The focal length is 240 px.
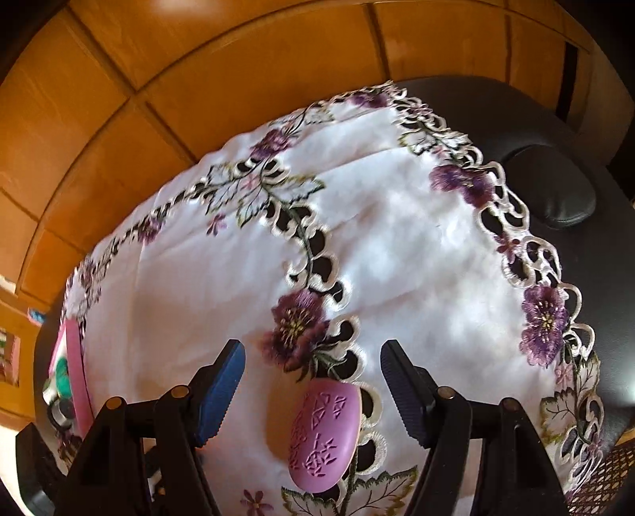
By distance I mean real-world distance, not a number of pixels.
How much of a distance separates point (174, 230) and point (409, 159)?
0.913 feet

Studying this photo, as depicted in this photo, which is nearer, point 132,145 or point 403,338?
point 403,338

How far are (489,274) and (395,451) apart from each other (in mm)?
134

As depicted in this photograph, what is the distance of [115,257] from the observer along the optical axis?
0.303 m

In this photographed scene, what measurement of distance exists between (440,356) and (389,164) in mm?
173

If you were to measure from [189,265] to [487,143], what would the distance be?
0.347 meters

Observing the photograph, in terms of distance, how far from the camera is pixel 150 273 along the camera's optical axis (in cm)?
25.0

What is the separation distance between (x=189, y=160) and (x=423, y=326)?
440mm

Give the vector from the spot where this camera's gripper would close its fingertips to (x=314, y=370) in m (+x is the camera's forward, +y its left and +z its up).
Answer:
(0.025, -0.001, -0.025)

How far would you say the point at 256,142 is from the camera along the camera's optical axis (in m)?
0.283

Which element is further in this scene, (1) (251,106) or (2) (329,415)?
(1) (251,106)

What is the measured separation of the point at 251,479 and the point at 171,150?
1.524ft

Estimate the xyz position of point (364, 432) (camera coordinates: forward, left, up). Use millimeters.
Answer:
(127, -32, -96)

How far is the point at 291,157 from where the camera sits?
0.249 m

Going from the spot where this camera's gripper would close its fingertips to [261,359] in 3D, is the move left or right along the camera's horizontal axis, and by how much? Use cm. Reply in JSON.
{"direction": "left", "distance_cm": 3.8}

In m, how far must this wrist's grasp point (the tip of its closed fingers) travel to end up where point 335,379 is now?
0.037

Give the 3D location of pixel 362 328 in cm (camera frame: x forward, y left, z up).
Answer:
(15.6, -3.3, -3.3)

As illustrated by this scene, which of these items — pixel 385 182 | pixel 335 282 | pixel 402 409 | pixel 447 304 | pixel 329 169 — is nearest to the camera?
pixel 402 409

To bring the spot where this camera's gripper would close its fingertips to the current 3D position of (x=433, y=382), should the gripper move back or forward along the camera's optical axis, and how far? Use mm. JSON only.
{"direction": "back", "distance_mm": 52}

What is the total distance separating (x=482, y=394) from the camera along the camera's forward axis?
0.112 meters

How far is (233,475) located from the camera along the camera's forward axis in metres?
0.133

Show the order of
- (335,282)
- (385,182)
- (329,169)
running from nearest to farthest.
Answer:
(335,282)
(385,182)
(329,169)

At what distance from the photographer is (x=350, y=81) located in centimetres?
31.5

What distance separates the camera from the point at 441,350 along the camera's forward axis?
134 millimetres

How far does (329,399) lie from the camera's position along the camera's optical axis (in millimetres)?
121

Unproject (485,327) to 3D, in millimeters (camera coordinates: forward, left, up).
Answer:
(128, -113, -32)

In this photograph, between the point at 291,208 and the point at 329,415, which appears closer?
the point at 329,415
